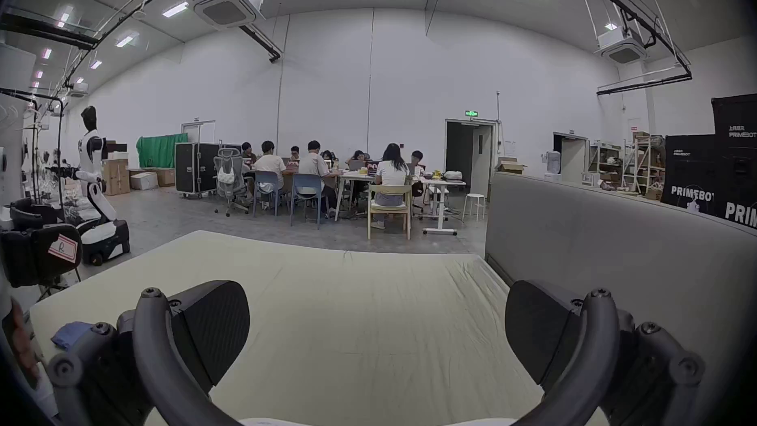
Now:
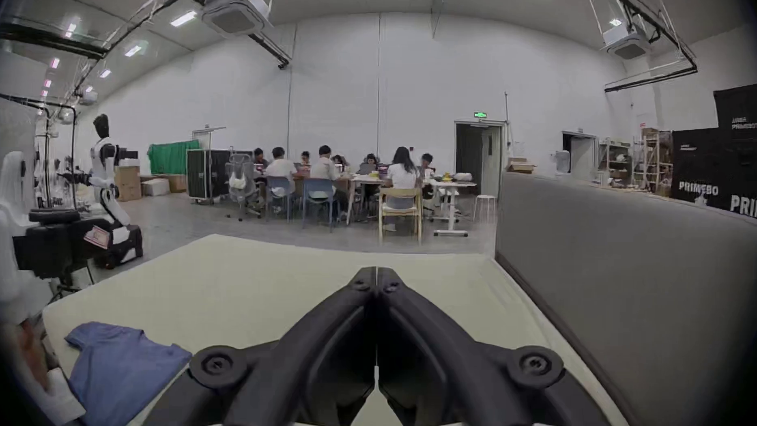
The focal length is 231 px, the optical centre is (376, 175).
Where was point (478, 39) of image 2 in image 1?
[472, 38]
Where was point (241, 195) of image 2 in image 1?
[230, 190]
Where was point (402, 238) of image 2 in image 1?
[390, 235]
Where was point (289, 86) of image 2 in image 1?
[279, 80]
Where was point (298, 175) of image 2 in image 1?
[286, 170]
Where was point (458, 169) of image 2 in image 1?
[448, 167]
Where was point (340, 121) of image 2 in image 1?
[330, 117]
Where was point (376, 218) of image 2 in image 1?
[364, 215]
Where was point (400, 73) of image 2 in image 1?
[392, 69]
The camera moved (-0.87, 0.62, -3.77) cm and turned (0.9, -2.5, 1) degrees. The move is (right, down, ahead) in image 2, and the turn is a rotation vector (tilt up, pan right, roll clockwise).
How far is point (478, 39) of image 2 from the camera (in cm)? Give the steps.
Match in image 1: (472, 38)
Lens distortion: too large to triangulate
Depth by eye ≈ 582.3 cm
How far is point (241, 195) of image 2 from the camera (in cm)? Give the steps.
Match in image 1: (230, 190)
Lens distortion: too large to triangulate
Depth by eye ≈ 358.2 cm
